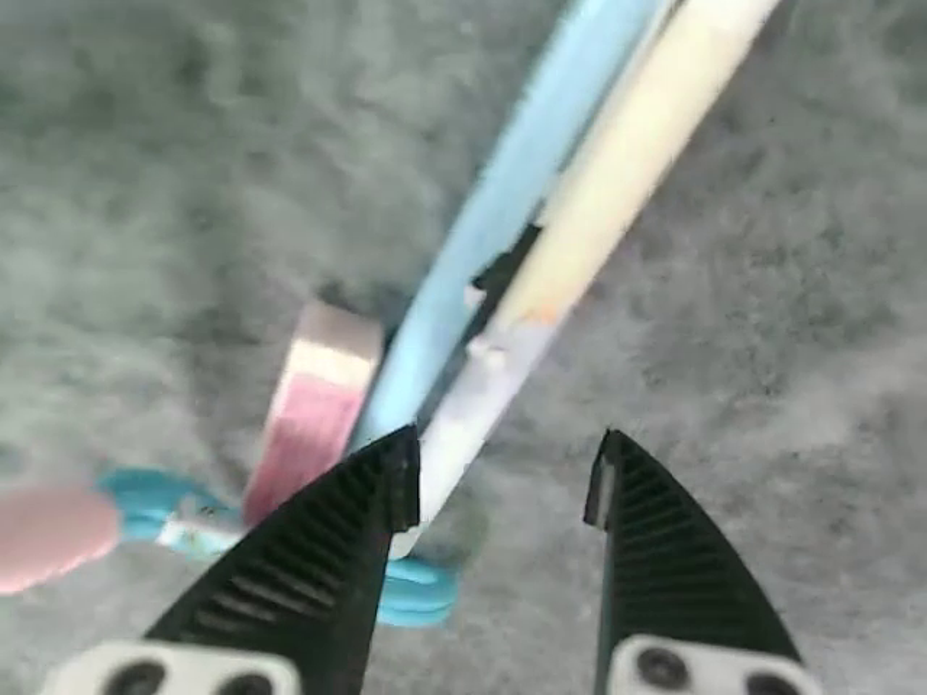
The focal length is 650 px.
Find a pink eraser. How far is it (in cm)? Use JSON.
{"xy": [336, 351], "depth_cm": 11.8}
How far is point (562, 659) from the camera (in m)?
0.189
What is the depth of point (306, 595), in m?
0.087
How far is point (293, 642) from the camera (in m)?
0.080
